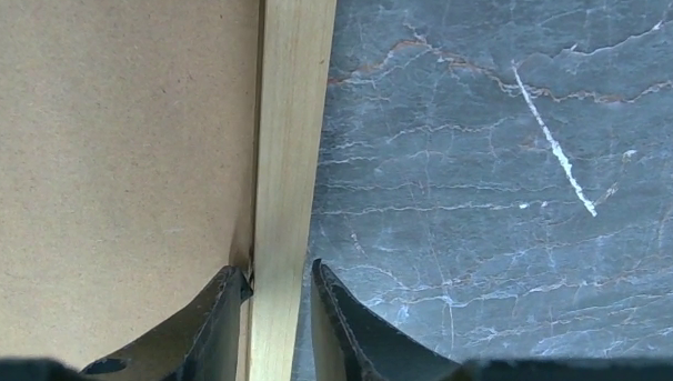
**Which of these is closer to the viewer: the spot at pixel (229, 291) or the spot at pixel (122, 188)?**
The spot at pixel (229, 291) and the spot at pixel (122, 188) differ in depth, and the closer of them is the spot at pixel (229, 291).

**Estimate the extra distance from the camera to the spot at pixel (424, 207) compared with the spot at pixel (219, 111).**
The depth of the spot at pixel (424, 207) exceeds that of the spot at pixel (219, 111) by 31 mm.

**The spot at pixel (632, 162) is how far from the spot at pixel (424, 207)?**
The spot at pixel (424, 207) and the spot at pixel (632, 162) sit about 68 mm from each other.

